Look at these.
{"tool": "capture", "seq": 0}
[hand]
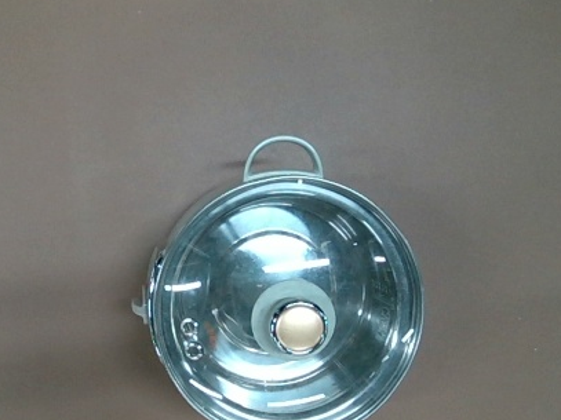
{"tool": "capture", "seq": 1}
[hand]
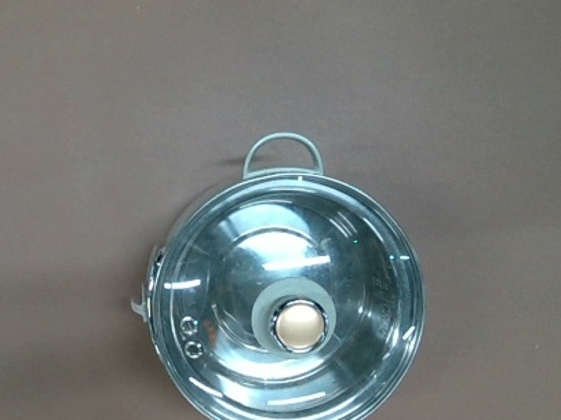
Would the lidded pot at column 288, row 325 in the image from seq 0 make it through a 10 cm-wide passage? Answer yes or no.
No.
